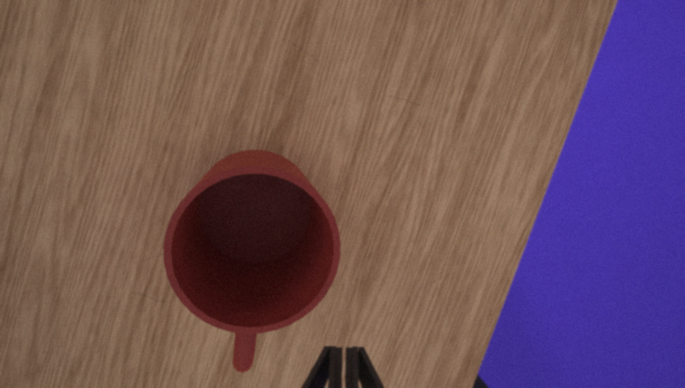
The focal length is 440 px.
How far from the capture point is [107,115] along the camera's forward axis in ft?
0.803

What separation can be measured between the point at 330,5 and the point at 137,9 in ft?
0.350

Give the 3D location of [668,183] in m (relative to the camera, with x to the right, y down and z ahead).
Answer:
(1.023, -0.034, 1.376)

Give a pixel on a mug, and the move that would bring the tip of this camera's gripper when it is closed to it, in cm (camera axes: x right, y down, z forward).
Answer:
(251, 248), offset (-5.6, -1.3, 14.6)

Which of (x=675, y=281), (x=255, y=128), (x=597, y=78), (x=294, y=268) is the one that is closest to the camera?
(x=294, y=268)

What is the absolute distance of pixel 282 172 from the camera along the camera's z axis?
178 millimetres

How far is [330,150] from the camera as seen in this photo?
27.2 centimetres

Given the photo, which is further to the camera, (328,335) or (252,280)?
(328,335)

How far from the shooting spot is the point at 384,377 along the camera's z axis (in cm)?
30.6

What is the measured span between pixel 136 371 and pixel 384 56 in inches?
9.74

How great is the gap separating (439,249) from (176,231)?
17.9 cm

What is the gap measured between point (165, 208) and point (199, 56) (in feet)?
0.297

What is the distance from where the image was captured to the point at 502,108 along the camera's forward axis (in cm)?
28.8

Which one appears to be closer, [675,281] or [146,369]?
[146,369]

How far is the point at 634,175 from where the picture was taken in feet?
4.420

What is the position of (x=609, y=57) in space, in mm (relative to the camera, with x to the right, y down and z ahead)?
(770, -392, 1263)

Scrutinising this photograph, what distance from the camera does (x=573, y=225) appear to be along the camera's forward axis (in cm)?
133.8

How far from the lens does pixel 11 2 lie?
0.227 metres
